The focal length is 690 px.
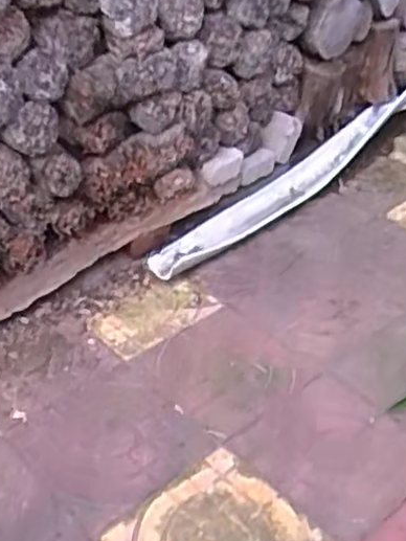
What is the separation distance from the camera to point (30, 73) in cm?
118.3

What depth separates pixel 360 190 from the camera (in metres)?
1.777

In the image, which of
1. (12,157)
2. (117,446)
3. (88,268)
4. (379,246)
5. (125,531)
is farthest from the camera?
(379,246)

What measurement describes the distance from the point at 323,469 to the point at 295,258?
1.832ft

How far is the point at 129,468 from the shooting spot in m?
1.043

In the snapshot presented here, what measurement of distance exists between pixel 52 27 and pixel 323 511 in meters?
0.937

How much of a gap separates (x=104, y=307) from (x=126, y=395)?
24.3 centimetres

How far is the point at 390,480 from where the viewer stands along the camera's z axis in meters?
1.044

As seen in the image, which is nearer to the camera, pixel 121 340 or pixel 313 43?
pixel 121 340

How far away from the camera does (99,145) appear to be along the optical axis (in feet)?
4.350

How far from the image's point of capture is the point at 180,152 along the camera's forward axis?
4.687 ft

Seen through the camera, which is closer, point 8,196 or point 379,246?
point 8,196

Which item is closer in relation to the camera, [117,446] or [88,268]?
[117,446]

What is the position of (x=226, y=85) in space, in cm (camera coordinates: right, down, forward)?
(4.8, -38.6, 148.8)

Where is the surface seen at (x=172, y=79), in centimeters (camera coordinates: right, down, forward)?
(-6.1, -36.8, 137.0)

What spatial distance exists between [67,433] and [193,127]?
69.6cm

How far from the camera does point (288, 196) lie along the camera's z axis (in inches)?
67.17

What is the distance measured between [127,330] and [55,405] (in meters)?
0.223

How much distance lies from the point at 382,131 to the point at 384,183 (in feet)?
0.689

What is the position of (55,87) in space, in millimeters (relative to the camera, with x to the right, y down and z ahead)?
(-257, -316, 1222)

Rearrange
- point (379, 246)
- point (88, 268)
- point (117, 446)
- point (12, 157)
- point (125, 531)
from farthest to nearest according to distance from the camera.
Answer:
point (379, 246) → point (88, 268) → point (12, 157) → point (117, 446) → point (125, 531)

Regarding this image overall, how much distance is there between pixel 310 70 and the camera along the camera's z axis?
1707 millimetres

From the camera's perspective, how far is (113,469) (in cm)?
103.9
